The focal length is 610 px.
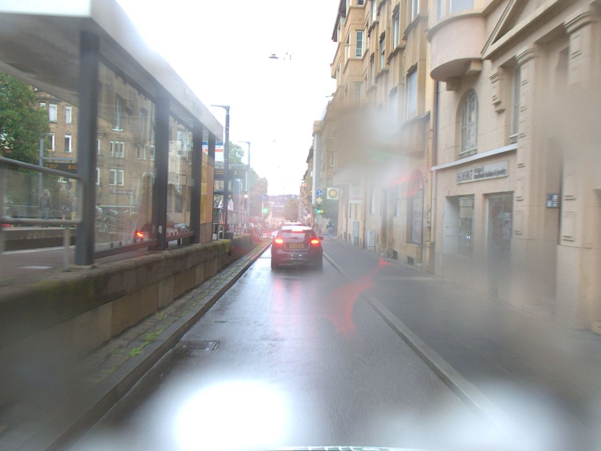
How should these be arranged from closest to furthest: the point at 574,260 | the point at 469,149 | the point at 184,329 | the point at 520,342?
the point at 520,342 → the point at 184,329 → the point at 574,260 → the point at 469,149

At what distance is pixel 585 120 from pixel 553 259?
2.81m

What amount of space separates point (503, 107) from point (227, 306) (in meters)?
6.84

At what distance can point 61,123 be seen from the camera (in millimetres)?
73071

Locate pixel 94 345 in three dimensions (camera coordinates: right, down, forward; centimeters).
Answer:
(-207, 114, 612)

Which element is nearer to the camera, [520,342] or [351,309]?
[520,342]

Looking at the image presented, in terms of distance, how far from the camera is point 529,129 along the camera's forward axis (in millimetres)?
10905

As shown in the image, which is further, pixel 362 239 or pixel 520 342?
pixel 362 239

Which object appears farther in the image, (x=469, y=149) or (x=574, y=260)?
(x=469, y=149)

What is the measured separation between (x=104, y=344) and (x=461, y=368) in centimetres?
379

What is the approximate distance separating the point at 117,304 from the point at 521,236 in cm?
746

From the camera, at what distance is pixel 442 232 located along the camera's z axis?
17763 millimetres

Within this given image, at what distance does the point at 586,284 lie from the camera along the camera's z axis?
345 inches

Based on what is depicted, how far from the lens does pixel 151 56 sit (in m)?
8.01

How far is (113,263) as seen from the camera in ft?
24.2

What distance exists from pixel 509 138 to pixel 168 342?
27.8 feet

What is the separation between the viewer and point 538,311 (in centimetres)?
1028

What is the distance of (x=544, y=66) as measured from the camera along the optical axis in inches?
422

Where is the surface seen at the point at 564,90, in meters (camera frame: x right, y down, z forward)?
(4.44, -2.16, 10.12)

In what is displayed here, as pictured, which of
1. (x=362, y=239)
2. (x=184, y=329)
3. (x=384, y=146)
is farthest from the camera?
(x=362, y=239)

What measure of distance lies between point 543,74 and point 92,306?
866cm

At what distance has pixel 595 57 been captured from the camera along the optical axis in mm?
8750

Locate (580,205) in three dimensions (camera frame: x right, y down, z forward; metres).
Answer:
(4.12, -0.28, 8.88)
